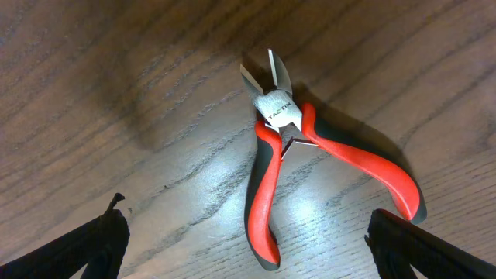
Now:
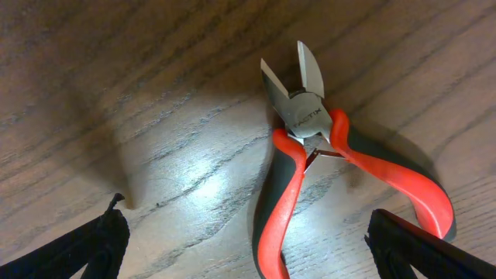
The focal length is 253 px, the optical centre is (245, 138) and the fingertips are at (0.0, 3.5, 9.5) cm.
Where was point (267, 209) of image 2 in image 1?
[252, 191]
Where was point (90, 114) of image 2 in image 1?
[112, 111]
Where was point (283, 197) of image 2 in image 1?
[264, 179]
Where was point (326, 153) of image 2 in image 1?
[300, 140]
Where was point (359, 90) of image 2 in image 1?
[327, 87]
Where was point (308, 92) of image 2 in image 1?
[279, 89]
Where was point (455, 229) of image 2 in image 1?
[425, 212]
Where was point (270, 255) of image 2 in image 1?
[260, 234]
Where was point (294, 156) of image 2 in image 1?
[271, 142]
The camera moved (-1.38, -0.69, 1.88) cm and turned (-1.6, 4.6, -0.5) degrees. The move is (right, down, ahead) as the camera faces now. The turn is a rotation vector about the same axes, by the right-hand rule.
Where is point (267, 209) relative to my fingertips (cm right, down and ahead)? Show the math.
In image 1: (252, 191)
Lens distortion: small
With the camera's turn undone = (252, 191) rotated by (1.6, -4.6, 0.5) degrees = (231, 184)
Parallax in x = 231 - 267 = -36 px
Pixels from centre = 231 - 245 = -14 px
Depth = (focal length · move right - pixels from centre · move ahead) / parallax = (253 · (-1.38) - (-14) · 1.88) / (-36) = (-349.14 - (-26.32)) / (-36) = -322.82 / (-36) = 9.0 cm
Right of the camera = (x - centre x) · depth / focal length = (267 - 245) · 9.0 / 253 = 0.8 cm
Down from the camera = (y - centre y) · depth / focal length = (209 - 138) · 9.0 / 253 = 2.5 cm
Offset = (right, down, depth) - fingertips = (0.8, 2.5, 9.0) - (0.0, 3.5, 9.5) = (0.8, -1.0, -0.5) cm
Between the fingers? maybe
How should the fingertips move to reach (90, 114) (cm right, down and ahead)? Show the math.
In image 1: (112, 111)
Lens distortion: small
With the camera's turn undone = (112, 111) rotated by (1.6, -4.6, 0.5) degrees = (85, 101)
Parallax in y = 101 - 114 = -13 px
Pixels from centre = 101 - 138 = -37 px
Depth = (focal length · move down - pixels from centre · move ahead) / parallax = (253 · (-0.69) - (-37) · 1.88) / (-13) = (-174.57 - (-69.56)) / (-13) = -105.01 / (-13) = 8.1 cm
Right of the camera = (x - centre x) · depth / focal length = (90 - 245) · 8.1 / 253 = -5.0 cm
Down from the camera = (y - centre y) · depth / focal length = (114 - 138) · 8.1 / 253 = -0.8 cm
Offset = (right, down, depth) - fingertips = (-5.0, -0.8, 8.1) - (0.0, 3.5, 9.5) = (-5.0, -4.3, -1.4) cm
Between the fingers? no
